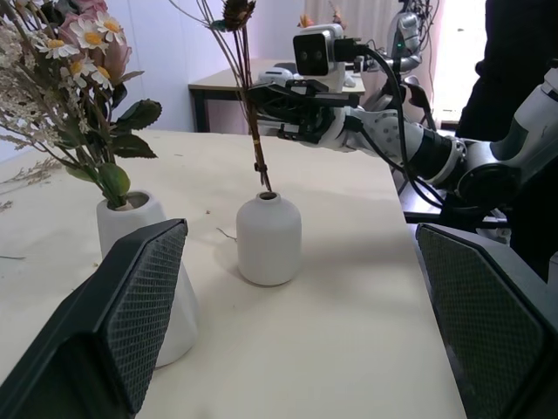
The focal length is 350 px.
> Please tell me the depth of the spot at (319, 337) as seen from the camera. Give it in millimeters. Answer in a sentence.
In camera coordinates, the spot at (319, 337) has a depth of 324mm.
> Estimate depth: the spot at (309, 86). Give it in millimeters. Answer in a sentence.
The z-distance from the camera to the spot at (309, 86) is 351mm.
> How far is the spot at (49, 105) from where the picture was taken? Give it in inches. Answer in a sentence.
The spot at (49, 105) appears at a camera distance of 7.9in.
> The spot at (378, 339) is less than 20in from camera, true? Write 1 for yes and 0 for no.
1
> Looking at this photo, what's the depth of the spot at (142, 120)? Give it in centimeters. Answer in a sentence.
The distance from the camera to the spot at (142, 120) is 24.1cm.
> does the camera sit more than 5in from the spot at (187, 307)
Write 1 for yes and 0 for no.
1
